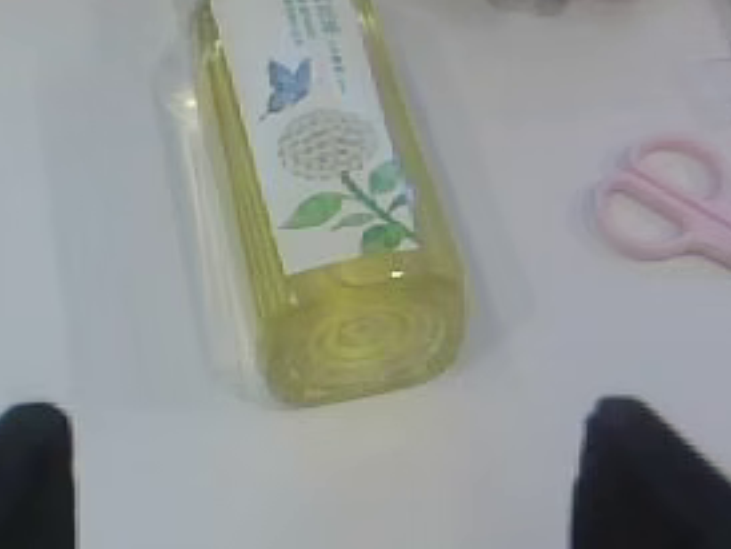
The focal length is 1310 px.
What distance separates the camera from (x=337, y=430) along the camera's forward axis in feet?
1.275

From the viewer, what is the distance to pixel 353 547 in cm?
37.0

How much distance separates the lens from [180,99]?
1.489 feet

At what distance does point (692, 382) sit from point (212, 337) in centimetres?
14.4

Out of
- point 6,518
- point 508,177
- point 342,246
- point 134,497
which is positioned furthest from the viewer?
point 508,177

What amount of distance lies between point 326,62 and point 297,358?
88 millimetres

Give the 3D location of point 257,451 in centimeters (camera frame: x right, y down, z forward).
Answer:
(-3.1, 5.1, 38.4)

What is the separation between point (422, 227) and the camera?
354 millimetres

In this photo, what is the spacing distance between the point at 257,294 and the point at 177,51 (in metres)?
0.145

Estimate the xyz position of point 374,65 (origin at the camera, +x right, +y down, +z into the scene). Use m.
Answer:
(0.003, -0.063, 0.391)

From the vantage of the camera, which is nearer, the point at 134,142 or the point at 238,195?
the point at 238,195

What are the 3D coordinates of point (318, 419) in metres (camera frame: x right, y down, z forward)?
(-0.014, 0.042, 0.390)

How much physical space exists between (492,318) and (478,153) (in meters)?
0.064

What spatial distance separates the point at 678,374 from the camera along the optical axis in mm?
401

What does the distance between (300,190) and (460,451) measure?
9.1cm

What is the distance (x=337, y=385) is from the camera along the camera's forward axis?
38.2cm

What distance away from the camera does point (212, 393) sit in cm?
39.3

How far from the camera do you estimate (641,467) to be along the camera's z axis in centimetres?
10.6

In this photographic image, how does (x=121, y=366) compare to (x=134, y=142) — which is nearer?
(x=121, y=366)

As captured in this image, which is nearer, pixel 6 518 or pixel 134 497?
pixel 6 518

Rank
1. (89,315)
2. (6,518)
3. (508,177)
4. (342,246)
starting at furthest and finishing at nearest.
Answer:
(508,177) > (89,315) > (342,246) > (6,518)

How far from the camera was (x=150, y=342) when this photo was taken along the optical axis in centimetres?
40.2

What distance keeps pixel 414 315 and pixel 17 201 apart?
0.490ft
